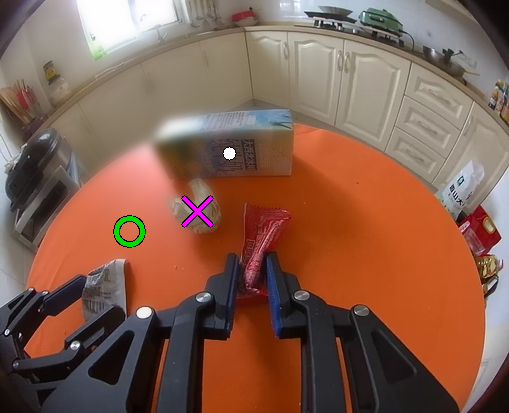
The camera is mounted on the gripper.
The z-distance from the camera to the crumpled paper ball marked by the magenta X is 5.3 in.
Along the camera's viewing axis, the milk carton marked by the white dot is 6.3 in out.
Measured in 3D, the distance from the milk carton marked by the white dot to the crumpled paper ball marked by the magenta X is 2.3 in.
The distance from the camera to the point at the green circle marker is 6.4 in.
